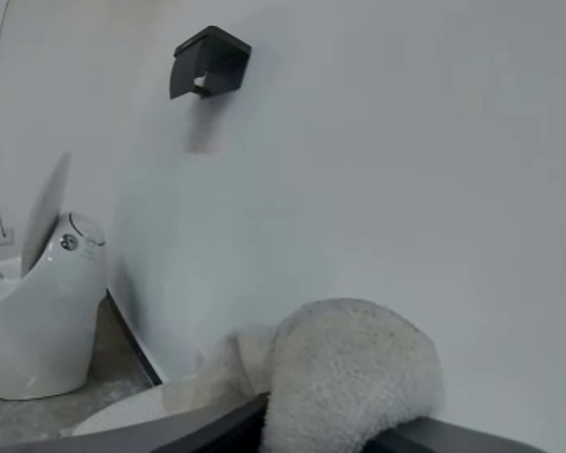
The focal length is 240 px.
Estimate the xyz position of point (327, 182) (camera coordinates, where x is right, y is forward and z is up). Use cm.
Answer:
(7.0, 38.7, 7.1)

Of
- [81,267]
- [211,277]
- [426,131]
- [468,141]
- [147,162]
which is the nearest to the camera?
[468,141]

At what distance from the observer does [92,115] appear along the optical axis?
1245 millimetres

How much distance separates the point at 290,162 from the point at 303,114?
0.091 meters

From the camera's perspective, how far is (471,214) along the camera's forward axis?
0.252m

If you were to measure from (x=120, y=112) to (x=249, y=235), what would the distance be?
4.854 feet

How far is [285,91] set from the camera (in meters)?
0.464

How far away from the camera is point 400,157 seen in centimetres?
31.7

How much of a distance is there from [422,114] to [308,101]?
202 mm

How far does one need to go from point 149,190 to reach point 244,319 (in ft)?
2.174

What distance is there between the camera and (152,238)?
0.825 meters

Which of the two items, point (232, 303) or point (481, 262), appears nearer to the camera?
point (481, 262)

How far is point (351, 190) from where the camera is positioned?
36.0 centimetres

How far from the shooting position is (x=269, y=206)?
0.464 meters

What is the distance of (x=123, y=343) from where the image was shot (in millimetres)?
983

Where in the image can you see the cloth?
[329, 408]

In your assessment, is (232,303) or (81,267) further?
(81,267)

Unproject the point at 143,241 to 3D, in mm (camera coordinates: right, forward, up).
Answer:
(-548, 891, -46)
